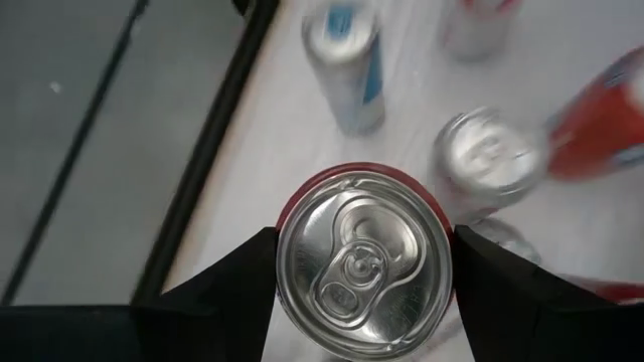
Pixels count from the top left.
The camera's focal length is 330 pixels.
* **closer to viewer the spot at pixel (503, 76) vs the upright red can seen at (364, 263):** the upright red can seen at (364, 263)
* **farther from camera (the spot at pixel (265, 129) vs the spot at pixel (103, 84)):** the spot at pixel (103, 84)
* **direct distance the spot at pixel (182, 330)–the upright red can seen at (364, 263):** 6.2cm
* **depth at the spot at pixel (182, 330):** 5.0cm
